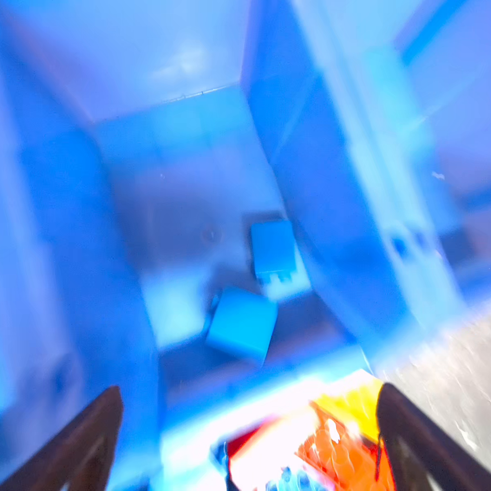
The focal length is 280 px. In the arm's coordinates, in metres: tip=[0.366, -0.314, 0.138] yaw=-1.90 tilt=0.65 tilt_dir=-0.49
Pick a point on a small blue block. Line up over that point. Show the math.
Small blue block: pixel (245, 316)
Spot straight below the gripper: (232, 348)
Error right in the image ≈ 0.008 m
Error up in the image ≈ 0.020 m
Image right, in the arm's axes = (cos(yaw), sin(yaw)) = (cos(-1.90), sin(-1.90)) = (-0.323, -0.946)
Image up, in the arm's axes = (-sin(yaw), cos(yaw)) = (0.946, -0.323)
Move = error right × image right + error up × image up = 0.008 × (-0.323, -0.946) + 0.020 × (0.946, -0.323) = (0.016, -0.014) m
Target = tip + move = (0.366, -0.314) + (0.016, -0.014) = (0.382, -0.328) m
Distance to move = √(0.016² + (-0.014)²) = 0.021 m
Already lined up (within 0.02 m)? 0.021 ≥ 0.02, so no
